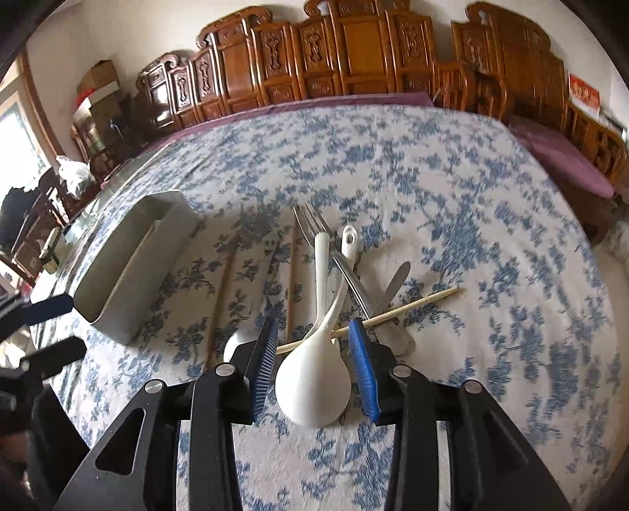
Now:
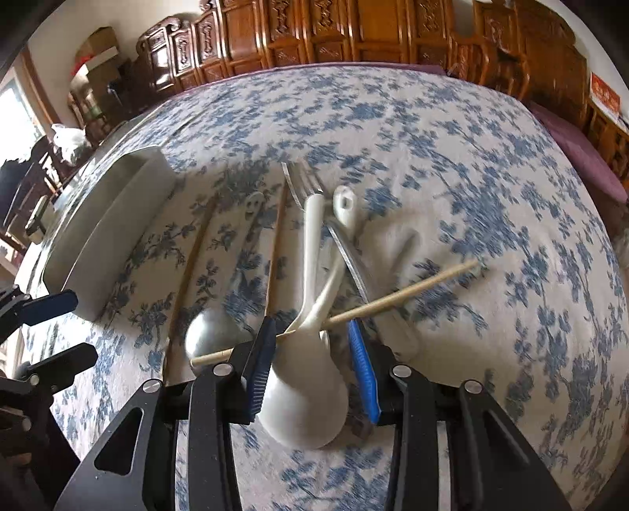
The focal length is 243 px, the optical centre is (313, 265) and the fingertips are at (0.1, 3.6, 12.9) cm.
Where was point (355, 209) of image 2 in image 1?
[356, 244]
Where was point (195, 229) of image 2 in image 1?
[221, 264]
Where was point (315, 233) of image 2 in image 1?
[322, 264]
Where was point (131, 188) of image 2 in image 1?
[161, 228]
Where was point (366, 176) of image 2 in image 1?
[361, 214]
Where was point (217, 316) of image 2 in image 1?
[250, 333]
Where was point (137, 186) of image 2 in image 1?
[166, 226]
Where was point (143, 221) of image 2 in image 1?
[170, 257]
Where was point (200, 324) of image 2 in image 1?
[235, 340]
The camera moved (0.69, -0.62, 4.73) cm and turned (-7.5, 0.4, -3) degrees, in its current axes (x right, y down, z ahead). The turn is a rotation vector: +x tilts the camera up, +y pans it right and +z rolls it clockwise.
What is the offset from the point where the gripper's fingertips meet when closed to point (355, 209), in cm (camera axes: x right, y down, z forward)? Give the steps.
Match in image 1: (356, 244)
Lens distortion: small
With the camera's turn undone = (356, 244) rotated by (7.5, -0.4, 3) degrees = (357, 214)
Parallax in y = 214 - 209 = 5 px, too small to triangulate
Estimated depth ≈ 16.8 cm
Right of the camera ≈ 3.0 cm
Down from the camera ≈ -4.0 cm
From the fingertips = (right, down, depth) - fingertips = (3.0, -4.0, 16.8) - (0.1, 3.6, 12.9) = (2.9, -7.6, 3.9) cm
Between the fingers? no
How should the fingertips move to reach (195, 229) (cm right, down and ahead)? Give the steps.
Match in image 1: (221, 264)
Lens distortion: too large to triangulate
Estimated depth ≈ 20.1 cm
Right of the camera ≈ -10.8 cm
Down from the camera ≈ -3.3 cm
From the fingertips = (right, down, depth) - fingertips = (-10.8, -3.3, 20.1) - (0.1, 3.6, 12.9) = (-10.9, -6.9, 7.2) cm
Between the fingers? no
